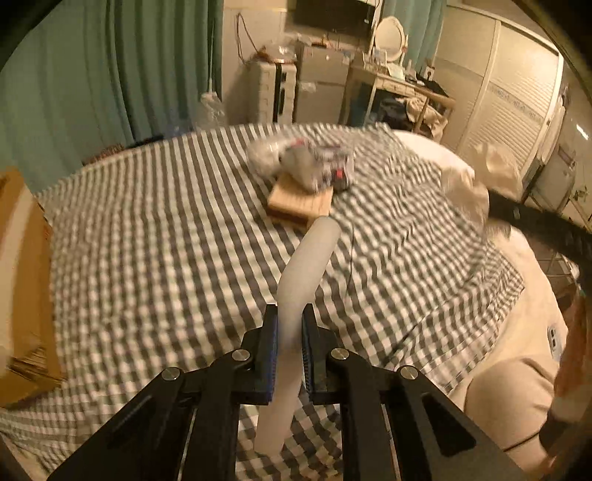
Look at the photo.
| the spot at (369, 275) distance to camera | 24.2 cm |
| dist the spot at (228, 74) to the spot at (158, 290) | 189.1 cm |
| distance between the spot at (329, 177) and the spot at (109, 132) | 186.3 cm |
